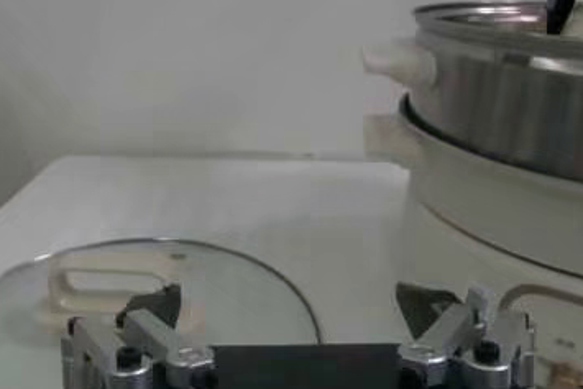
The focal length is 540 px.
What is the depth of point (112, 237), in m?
0.53
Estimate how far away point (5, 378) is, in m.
0.35
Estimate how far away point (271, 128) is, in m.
0.72
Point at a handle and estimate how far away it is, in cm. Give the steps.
Location: (398, 58)
Endpoints: (363, 63), (436, 63)
Apparent size = 436 - 363 = 73 px
True size ≈ 4.7 cm
Depth = focal length * true size / apparent size = 540 * 4.7 / 73 = 34.8 cm
